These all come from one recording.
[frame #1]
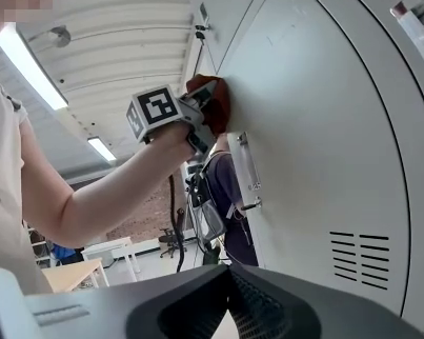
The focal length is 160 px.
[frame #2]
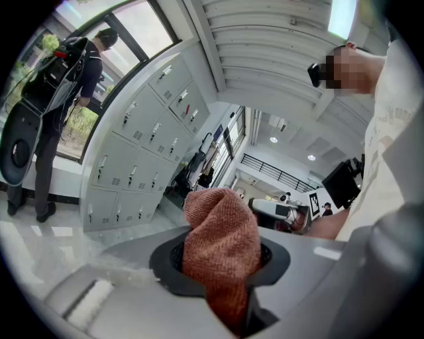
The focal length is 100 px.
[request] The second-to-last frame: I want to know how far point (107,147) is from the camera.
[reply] 328.0 centimeters
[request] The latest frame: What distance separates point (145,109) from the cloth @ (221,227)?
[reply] 96.4 centimeters
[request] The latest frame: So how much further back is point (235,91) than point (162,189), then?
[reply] 38.3 centimeters
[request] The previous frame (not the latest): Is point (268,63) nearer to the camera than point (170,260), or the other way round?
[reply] Point (268,63)
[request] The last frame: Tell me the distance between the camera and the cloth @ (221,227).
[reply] 5.5 centimeters
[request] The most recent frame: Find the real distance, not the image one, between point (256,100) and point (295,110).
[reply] 66.3 centimeters
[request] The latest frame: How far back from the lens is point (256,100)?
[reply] 143.8 centimeters
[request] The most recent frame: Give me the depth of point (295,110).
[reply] 118.6 centimeters
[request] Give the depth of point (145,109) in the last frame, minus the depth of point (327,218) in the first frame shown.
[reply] 48.4 centimeters
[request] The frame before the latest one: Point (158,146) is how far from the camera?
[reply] 26.2 centimeters
